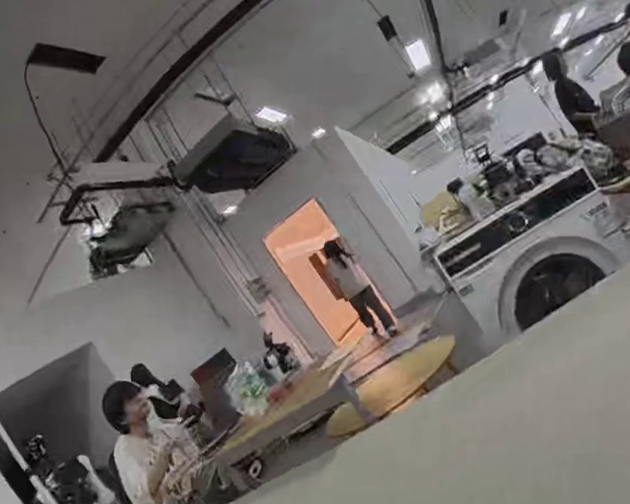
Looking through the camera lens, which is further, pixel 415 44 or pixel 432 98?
pixel 432 98

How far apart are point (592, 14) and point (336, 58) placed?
182.06 inches

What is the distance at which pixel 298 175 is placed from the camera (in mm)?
6673

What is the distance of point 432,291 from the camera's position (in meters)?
6.108

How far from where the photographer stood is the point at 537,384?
68.6 centimetres

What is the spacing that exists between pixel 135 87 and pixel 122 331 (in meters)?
2.935

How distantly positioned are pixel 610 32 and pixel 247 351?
8306 mm

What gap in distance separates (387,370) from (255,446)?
1.057 meters

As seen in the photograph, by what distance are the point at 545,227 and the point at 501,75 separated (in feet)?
23.270

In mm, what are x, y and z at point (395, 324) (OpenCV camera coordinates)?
(1138, 1024, 5980)

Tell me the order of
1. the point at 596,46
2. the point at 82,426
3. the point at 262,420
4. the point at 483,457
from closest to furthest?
the point at 483,457
the point at 262,420
the point at 82,426
the point at 596,46

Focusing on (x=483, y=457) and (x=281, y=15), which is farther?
(x=281, y=15)

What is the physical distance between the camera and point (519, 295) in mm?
1281

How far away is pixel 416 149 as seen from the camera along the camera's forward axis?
772.6 centimetres

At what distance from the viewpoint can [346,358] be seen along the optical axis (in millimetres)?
1405

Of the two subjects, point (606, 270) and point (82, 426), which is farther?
point (82, 426)

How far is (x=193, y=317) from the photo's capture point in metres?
6.330

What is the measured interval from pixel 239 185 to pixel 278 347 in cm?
312.2

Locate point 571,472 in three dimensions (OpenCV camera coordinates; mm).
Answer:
(307, 267, 405)

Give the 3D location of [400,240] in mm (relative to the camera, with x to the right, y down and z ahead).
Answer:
(1242, -176, 6251)

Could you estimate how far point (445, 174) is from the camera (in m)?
7.442

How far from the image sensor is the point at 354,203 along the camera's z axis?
6.420 meters

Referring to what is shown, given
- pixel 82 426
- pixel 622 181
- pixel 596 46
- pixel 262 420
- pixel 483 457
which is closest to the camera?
pixel 483 457
